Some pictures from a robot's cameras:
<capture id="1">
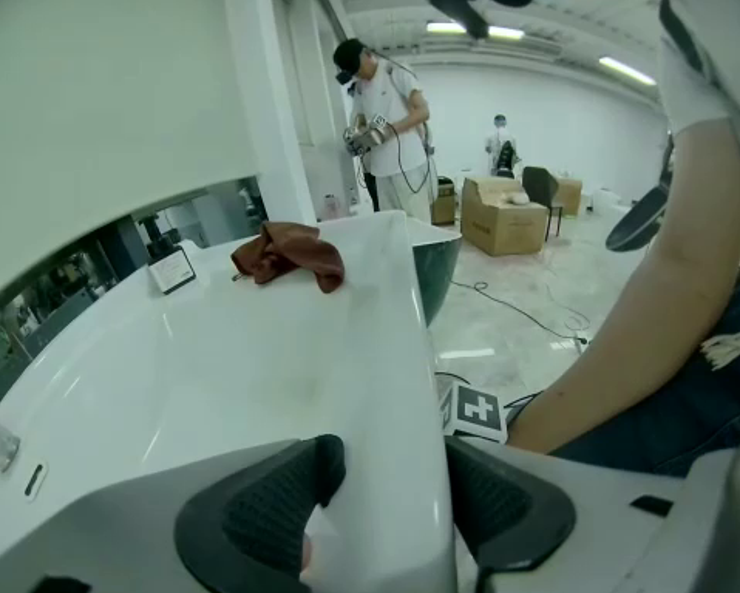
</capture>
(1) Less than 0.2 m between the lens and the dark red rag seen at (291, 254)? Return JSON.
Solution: {"answer": false}
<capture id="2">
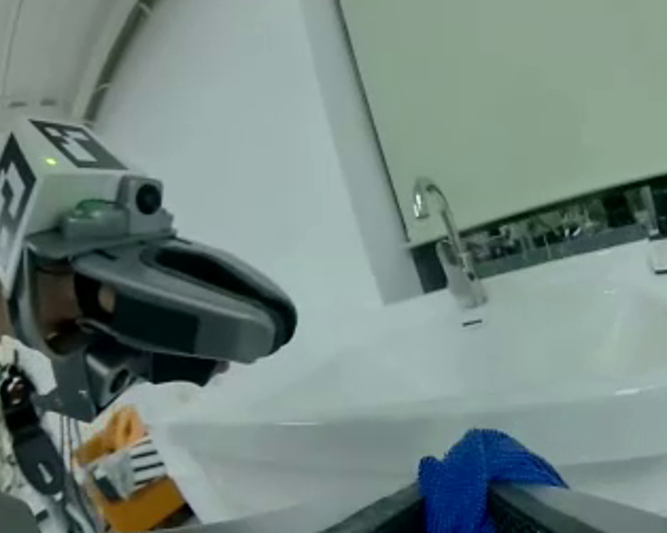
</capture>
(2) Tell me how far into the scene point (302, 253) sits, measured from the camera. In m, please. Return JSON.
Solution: {"answer_m": 1.0}
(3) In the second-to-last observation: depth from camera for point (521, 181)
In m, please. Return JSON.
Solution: {"answer_m": 2.2}
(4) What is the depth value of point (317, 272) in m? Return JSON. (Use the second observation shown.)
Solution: {"answer_m": 0.9}
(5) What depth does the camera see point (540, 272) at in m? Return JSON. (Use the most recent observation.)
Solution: {"answer_m": 0.5}
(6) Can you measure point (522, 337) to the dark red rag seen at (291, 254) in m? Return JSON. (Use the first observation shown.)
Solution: {"answer_m": 1.3}
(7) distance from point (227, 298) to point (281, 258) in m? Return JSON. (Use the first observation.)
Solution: {"answer_m": 0.1}
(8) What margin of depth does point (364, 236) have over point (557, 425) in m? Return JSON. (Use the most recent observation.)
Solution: {"answer_m": 0.7}
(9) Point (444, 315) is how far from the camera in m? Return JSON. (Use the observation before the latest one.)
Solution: {"answer_m": 1.4}
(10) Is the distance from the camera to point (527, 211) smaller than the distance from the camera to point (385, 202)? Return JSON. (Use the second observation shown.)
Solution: {"answer": true}
